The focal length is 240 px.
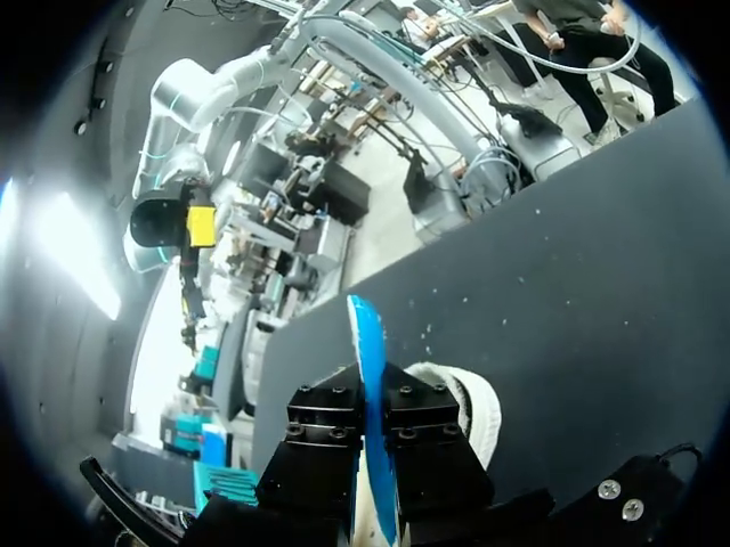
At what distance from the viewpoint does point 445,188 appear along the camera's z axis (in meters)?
0.950

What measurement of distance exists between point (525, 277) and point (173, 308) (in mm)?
5027

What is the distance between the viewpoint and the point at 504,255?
0.183 metres

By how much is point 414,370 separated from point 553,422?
106mm

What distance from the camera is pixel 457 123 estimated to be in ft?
2.349

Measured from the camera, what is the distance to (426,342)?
216mm

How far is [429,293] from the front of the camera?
23.6 cm

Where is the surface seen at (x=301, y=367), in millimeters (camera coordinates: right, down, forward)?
(-123, 153, 393)

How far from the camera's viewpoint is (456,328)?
7.70 inches

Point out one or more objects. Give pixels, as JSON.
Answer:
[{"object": "insole", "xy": [365, 342]}]

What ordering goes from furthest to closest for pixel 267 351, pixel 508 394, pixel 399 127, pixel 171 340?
pixel 171 340 → pixel 399 127 → pixel 267 351 → pixel 508 394

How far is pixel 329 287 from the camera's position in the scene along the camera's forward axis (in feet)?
6.562

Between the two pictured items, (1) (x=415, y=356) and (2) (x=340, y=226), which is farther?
(2) (x=340, y=226)

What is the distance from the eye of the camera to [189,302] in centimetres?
20.4

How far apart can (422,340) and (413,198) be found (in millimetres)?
837

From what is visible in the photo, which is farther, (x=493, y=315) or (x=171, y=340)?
(x=171, y=340)

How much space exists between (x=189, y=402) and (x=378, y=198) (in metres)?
5.195

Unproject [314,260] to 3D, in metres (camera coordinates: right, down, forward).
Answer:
(-0.484, -0.168, 1.989)
